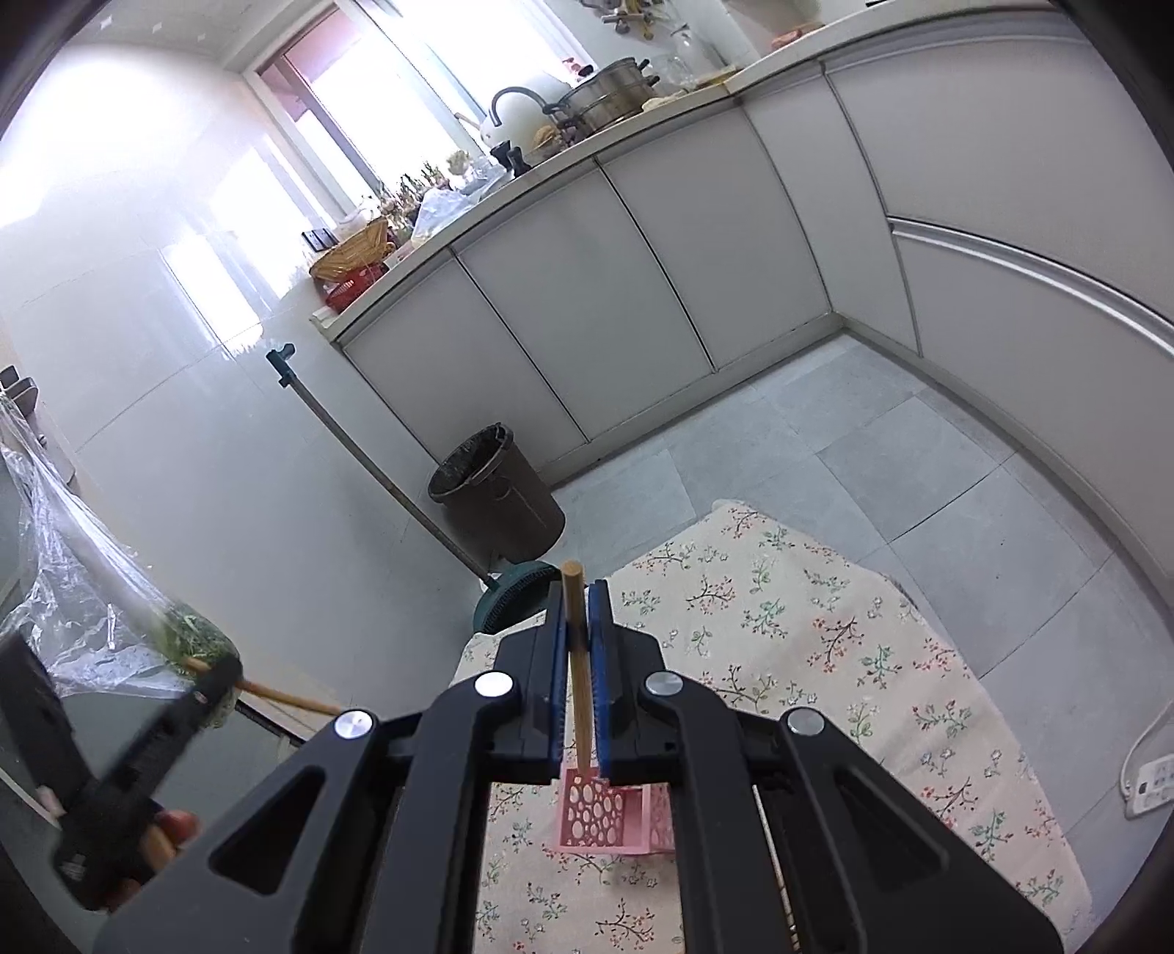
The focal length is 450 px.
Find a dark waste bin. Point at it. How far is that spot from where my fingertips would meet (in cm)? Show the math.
Where the fingertips would meet: pixel (583, 610), depth ~ 12.9 cm
Dark waste bin: pixel (486, 481), depth ~ 102.3 cm
Ahead = object depth - fingertip depth = 102.3 - 12.9 = 89.4 cm
Right of the fingertips ~ -21.3 cm
Down from the fingertips ~ -4.6 cm
Straight-line distance = sqrt(ahead**2 + right**2 + down**2) = sqrt(89.4**2 + (-21.3)**2 + (-4.6)**2) = 92.0 cm
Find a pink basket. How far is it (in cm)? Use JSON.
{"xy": [601, 820], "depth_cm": 30.0}
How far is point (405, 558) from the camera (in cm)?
95.7
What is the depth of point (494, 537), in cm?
112.2
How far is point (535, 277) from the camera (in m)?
1.013
